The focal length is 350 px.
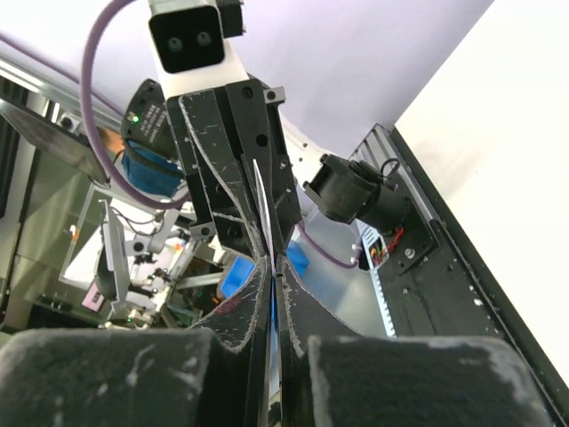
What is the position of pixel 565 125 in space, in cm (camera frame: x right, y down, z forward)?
(28.9, -9.3, 35.3)

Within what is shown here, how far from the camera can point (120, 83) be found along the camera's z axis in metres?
0.71

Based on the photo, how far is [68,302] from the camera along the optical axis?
389.4cm

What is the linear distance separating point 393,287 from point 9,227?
13.911ft

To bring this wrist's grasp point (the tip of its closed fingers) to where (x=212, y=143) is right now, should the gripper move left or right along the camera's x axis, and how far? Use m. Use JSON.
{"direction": "left", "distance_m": 0.038}

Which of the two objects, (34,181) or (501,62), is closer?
(501,62)

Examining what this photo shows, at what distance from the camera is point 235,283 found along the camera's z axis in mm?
843

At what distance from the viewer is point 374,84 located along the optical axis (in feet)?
2.37

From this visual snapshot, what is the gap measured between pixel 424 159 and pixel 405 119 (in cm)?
14.6

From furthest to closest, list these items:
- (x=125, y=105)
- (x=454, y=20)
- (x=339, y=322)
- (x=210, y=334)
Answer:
1. (x=125, y=105)
2. (x=454, y=20)
3. (x=339, y=322)
4. (x=210, y=334)

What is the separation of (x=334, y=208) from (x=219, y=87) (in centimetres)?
29.1

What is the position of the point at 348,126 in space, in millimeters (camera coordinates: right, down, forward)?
(142, -200, 777)

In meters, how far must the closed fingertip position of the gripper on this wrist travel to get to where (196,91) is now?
0.12

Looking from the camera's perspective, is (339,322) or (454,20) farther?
(454,20)

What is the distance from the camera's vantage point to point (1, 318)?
12.474 ft

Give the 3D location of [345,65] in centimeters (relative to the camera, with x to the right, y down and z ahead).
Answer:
(12.3, -30.5, 69.9)

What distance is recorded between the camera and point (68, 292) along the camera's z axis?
384.4cm

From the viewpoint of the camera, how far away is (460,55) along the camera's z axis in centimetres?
59.1

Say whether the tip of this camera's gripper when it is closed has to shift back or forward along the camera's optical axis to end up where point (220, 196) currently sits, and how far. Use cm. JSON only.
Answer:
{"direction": "forward", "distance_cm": 7.6}

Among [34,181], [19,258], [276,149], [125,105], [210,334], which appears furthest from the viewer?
[19,258]

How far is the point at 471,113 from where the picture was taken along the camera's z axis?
1.629ft

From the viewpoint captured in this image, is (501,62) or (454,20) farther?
(454,20)

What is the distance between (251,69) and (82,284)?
3.84m

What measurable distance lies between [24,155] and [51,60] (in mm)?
3241

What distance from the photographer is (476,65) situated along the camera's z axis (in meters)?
0.54

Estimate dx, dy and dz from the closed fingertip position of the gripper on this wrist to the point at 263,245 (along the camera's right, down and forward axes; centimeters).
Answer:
(-0.6, -0.6, 1.9)

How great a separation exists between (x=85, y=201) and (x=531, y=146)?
386.6 cm
